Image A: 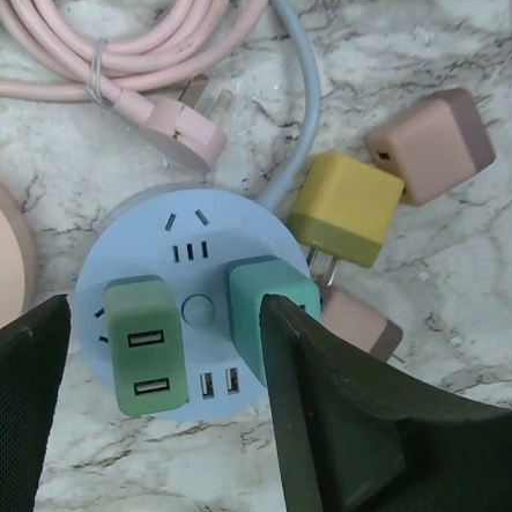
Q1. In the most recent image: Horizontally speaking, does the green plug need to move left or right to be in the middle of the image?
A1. right

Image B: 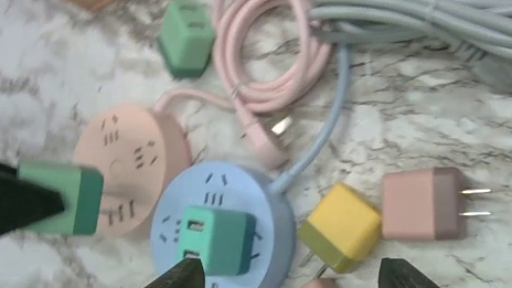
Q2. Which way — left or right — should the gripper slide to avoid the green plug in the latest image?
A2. right

